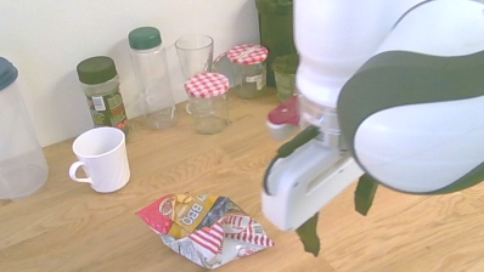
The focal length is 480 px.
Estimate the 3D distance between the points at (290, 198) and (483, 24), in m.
0.208
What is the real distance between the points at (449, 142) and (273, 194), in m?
0.194
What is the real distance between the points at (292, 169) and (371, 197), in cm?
18.2
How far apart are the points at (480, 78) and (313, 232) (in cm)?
29.6
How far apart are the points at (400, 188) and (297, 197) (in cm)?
14.7
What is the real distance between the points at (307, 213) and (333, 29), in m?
0.185
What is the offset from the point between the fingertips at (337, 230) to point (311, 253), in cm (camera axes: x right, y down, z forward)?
-3.4, 2.1, -2.9
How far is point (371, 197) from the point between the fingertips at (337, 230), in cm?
5.6
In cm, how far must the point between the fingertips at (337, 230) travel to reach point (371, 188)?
6.5
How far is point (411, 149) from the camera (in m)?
0.268
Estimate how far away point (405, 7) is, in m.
0.337
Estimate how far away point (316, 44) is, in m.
0.361
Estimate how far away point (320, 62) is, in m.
0.370
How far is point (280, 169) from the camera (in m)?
0.420
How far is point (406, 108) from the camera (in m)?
0.261
